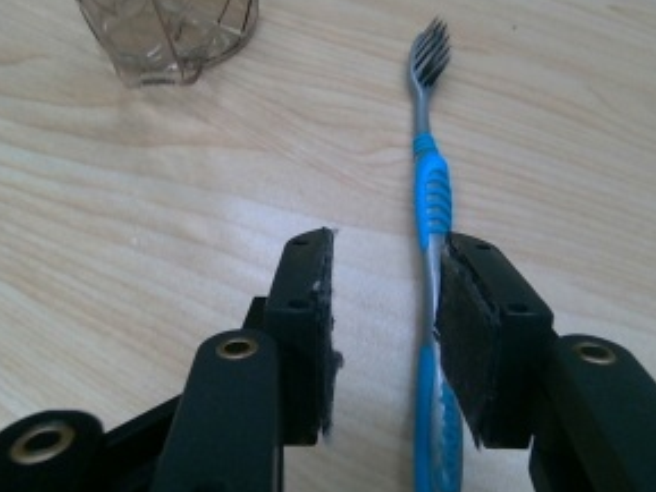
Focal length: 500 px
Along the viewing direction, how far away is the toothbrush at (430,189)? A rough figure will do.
6 inches

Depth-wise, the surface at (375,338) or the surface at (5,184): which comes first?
the surface at (375,338)

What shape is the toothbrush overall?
Long and thin

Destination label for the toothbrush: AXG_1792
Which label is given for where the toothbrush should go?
AXG_1792

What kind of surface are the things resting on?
They are resting on a light surface with a wood-grain pattern.

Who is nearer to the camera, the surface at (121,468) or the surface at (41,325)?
the surface at (121,468)

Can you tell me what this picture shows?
A black two-fingered gripper is positioned over a blue and grey toothbrush on a pale wood-grain surface, with part of a clear brownish container at the top left.

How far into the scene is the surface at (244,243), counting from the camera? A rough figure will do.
6 inches

